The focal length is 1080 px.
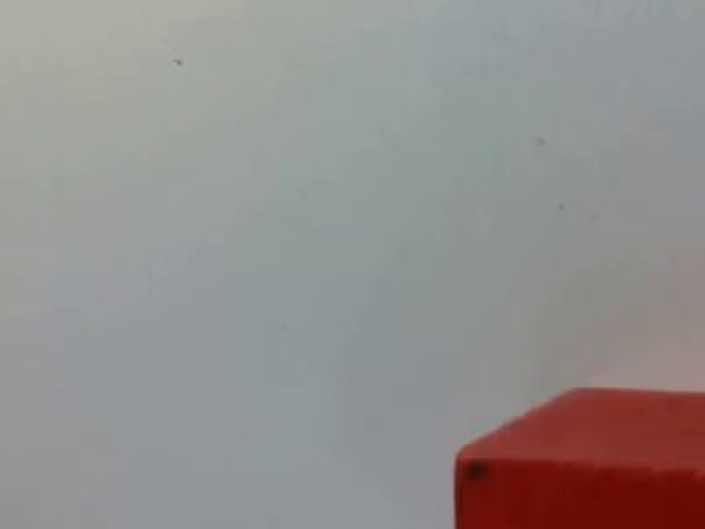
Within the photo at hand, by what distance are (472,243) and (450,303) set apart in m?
0.011

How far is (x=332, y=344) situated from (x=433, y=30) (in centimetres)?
5.5

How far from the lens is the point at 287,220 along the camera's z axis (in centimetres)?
19.1

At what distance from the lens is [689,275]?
0.155 metres

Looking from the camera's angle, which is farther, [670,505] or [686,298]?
[686,298]

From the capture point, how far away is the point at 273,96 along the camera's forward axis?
190 millimetres

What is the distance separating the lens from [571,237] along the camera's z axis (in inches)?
6.46

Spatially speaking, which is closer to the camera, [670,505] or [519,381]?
[670,505]

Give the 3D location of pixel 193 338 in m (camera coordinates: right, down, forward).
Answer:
(-0.030, 0.014, 0.204)

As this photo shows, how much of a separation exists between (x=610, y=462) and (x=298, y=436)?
86 mm

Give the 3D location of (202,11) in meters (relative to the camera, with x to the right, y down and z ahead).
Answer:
(-0.026, -0.044, 0.196)

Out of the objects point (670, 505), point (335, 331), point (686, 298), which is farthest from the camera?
point (335, 331)

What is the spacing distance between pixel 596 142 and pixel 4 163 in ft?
0.401

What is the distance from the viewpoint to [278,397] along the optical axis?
19.5 cm

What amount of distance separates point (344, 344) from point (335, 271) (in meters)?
0.013

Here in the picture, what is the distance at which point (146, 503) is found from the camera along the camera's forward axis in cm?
21.4

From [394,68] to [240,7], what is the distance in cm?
3.2

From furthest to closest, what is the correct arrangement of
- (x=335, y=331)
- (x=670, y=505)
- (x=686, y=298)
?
(x=335, y=331), (x=686, y=298), (x=670, y=505)

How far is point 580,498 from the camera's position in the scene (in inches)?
4.66

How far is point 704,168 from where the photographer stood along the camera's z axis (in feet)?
0.503

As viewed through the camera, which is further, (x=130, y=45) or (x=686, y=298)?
(x=130, y=45)

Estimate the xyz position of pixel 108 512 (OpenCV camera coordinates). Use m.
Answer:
(-0.049, 0.050, 0.219)

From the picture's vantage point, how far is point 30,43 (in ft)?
0.711
